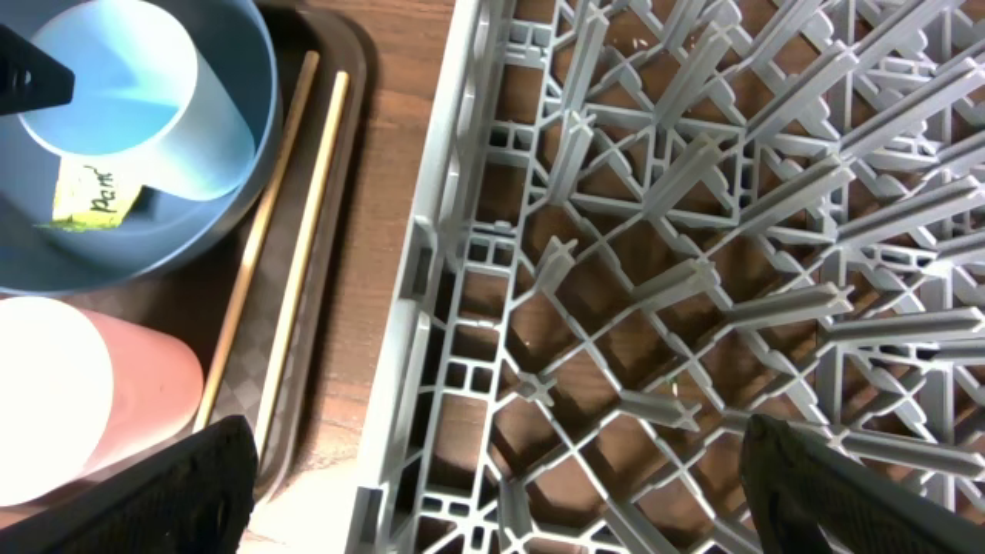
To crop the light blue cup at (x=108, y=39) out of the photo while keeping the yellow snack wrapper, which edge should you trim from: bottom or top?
top
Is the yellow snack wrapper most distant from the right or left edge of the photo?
right
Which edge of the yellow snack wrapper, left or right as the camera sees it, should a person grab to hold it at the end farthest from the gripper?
left
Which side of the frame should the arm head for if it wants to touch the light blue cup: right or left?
left
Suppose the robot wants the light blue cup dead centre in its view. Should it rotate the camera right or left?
left
